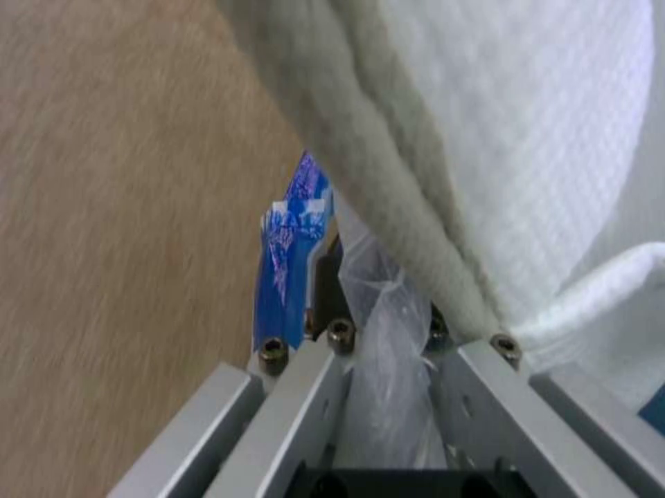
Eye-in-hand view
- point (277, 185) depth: 38.2 cm
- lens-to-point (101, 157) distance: 34.1 cm
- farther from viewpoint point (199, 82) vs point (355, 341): Point (199, 82)
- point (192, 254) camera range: 34.1 cm
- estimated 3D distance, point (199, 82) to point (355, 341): 37.0 cm
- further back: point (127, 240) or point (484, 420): Point (127, 240)
